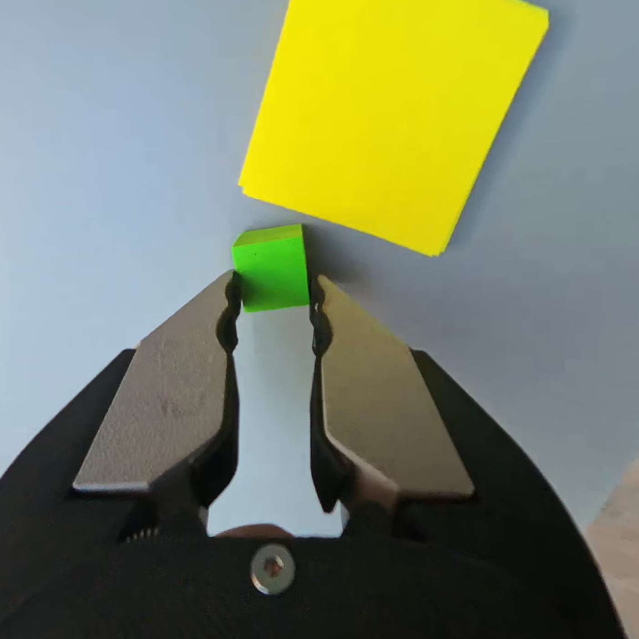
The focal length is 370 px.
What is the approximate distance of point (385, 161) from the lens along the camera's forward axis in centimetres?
13.2

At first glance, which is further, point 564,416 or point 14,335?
point 564,416

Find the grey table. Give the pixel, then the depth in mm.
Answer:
(28,111), 124 mm

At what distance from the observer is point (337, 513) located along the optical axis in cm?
20.5

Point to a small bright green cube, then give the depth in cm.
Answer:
(272, 270), 12.8 cm

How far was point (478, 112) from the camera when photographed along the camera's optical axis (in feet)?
0.422

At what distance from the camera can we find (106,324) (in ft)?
0.515

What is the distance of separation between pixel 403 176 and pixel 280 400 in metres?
0.110

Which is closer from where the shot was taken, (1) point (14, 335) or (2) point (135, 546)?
(2) point (135, 546)

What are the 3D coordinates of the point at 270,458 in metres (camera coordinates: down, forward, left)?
(0.071, 0.188, 0.027)

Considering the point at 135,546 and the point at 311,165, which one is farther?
the point at 311,165

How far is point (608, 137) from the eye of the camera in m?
0.143

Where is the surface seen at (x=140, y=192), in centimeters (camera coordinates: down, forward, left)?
(-5.1, 13.8, 7.3)

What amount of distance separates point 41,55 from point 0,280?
0.301 ft

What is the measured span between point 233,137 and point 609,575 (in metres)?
1.921

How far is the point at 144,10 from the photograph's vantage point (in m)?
0.117

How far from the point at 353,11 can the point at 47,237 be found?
0.142 meters

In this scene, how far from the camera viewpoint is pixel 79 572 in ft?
0.153

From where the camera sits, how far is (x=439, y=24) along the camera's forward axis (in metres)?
0.118
